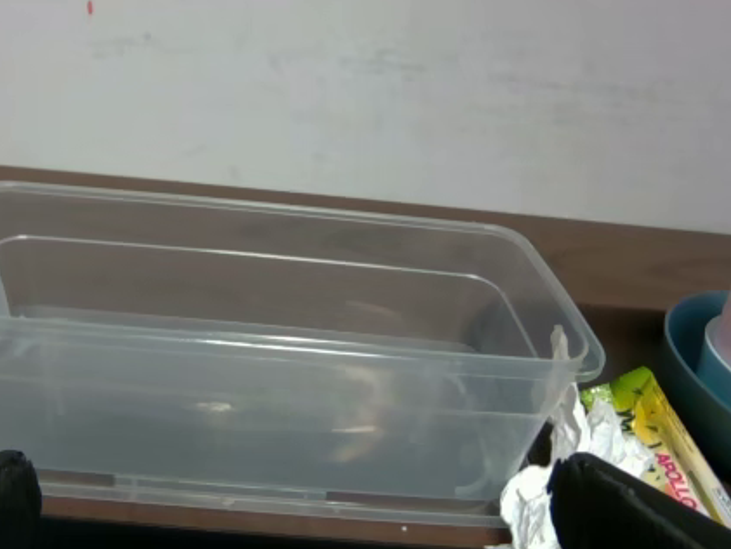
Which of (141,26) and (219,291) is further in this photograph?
(141,26)

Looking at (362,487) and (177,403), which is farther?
(362,487)

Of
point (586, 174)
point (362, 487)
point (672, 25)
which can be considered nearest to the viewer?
point (362, 487)

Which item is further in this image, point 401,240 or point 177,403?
point 401,240

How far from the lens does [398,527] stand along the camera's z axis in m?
0.28

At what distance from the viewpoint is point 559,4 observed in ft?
1.79

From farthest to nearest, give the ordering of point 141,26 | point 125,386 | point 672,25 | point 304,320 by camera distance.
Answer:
point 672,25 > point 141,26 > point 304,320 > point 125,386

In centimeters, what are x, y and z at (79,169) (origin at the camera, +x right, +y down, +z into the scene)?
(-31.0, -11.4, 57.8)

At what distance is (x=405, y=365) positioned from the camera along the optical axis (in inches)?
9.13

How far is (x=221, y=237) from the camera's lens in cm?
33.3

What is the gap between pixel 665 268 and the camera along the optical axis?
58.2 cm

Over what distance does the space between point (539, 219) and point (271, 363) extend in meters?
0.48

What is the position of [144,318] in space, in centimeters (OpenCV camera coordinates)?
(-14.8, 3.0, 36.2)

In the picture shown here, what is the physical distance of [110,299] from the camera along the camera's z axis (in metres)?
0.35

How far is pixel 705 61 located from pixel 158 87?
53.3 centimetres

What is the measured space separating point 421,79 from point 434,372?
1.329ft

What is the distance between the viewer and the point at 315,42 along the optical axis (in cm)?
53.8

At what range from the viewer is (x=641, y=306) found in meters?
0.51

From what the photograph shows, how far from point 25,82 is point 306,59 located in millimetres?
283

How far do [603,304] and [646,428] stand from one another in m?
0.16

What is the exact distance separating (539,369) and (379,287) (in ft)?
0.47

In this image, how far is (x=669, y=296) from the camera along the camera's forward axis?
0.53 m

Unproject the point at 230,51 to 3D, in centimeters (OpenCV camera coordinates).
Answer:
(-13.1, -21.5, 53.3)
